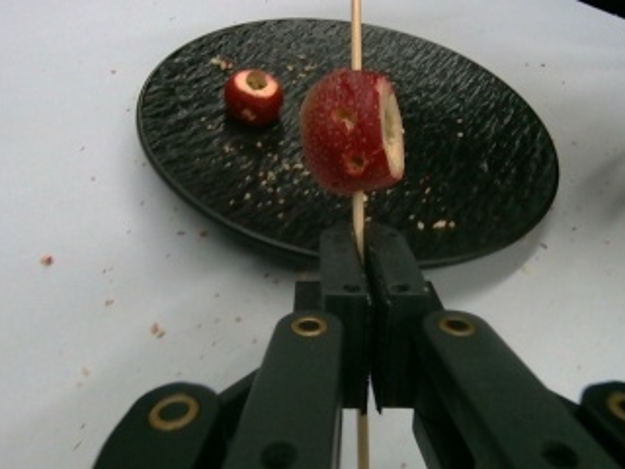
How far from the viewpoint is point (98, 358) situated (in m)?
0.139

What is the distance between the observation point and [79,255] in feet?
0.543

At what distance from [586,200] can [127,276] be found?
228mm

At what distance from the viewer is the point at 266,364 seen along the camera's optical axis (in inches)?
2.46

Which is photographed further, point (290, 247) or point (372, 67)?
point (372, 67)

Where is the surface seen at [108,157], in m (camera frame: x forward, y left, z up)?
(0.205, 0.099, 0.037)

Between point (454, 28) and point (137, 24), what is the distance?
25.5cm

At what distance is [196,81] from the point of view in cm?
22.7

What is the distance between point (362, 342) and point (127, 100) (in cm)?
21.7

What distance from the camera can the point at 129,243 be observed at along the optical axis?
0.172 meters

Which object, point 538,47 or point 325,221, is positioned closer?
point 325,221

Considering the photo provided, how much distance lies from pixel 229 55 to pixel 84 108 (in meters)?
0.085

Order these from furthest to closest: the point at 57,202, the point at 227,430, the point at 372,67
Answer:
the point at 372,67
the point at 57,202
the point at 227,430

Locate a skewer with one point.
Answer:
(356, 219)

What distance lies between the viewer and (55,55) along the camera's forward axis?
261mm

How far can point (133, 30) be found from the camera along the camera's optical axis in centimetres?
29.3

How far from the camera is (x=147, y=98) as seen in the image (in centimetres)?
20.1

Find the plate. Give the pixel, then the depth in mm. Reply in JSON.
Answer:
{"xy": [485, 145], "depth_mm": 224}

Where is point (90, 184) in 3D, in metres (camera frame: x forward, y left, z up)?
(0.191, 0.100, 0.022)
